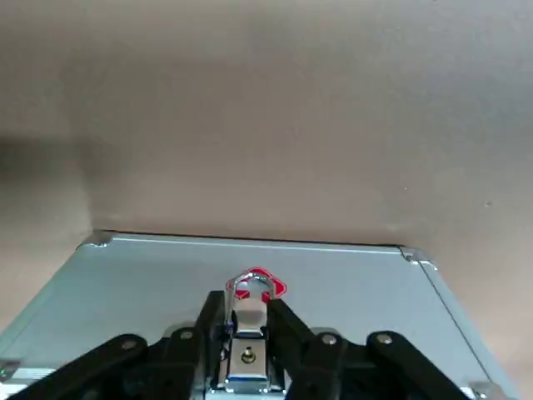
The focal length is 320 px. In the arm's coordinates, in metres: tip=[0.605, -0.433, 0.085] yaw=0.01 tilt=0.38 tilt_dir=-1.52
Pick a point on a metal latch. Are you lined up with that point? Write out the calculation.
Metal latch: at (248, 354)
Spot straight below the gripper: (250, 309)
Gap right in the picture ≈ -0.001 m
Gap up in the picture ≈ -0.004 m
Picture right, in the arm's axes = (cos(yaw), sin(yaw)) = (cos(0.01), sin(0.01)) = (1.000, 0.010)
Picture up, in the arm's axes = (-sin(yaw), cos(yaw)) = (-0.010, 1.000)
Move = gap right × picture right + gap up × picture up = -0.001 × (1.000, 0.010) + (-0.004) × (-0.010, 1.000) = (-0.001, -0.004) m
New position = tip + move = (0.605, -0.433) + (-0.001, -0.004) = (0.604, -0.437) m
Length of the move = √((-0.001)² + (-0.004)²) = 0.004 m
Lined up (within 0.02 m)? 0.004 < 0.02, so yes
